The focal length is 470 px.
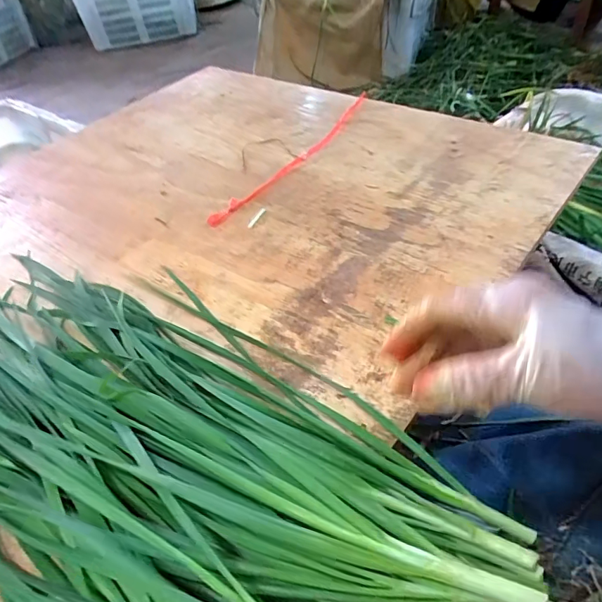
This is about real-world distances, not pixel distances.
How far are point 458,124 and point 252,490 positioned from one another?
47.8cm

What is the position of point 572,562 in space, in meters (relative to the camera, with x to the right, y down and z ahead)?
(0.180, 0.174, 0.310)

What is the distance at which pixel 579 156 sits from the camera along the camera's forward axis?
471mm

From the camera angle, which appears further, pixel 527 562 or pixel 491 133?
pixel 491 133

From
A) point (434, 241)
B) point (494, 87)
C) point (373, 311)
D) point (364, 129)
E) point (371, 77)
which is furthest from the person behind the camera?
point (371, 77)

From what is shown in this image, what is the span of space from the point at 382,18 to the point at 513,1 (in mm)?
432

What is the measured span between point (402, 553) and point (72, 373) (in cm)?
23.5

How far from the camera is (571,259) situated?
0.576 m

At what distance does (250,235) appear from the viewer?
444 mm

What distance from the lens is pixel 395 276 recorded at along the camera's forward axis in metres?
0.390

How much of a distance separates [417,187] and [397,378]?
27.2 centimetres

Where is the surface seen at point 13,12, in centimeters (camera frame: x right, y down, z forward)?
(-136.1, -136.5, 221.2)

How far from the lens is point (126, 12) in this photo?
2.134 metres

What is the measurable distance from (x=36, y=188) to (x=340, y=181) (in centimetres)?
35.3

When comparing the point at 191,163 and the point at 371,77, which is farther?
the point at 371,77

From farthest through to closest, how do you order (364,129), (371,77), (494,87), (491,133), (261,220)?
(371,77), (494,87), (364,129), (491,133), (261,220)

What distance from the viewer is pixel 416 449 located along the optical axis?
0.271m

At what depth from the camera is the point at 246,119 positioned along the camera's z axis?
622 millimetres

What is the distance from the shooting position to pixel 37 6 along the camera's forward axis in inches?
88.75

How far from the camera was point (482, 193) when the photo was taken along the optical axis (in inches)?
17.90

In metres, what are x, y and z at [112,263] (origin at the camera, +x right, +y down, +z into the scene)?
(-0.175, -0.035, 0.435)

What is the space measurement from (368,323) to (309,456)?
134mm

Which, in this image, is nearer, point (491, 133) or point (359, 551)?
point (359, 551)
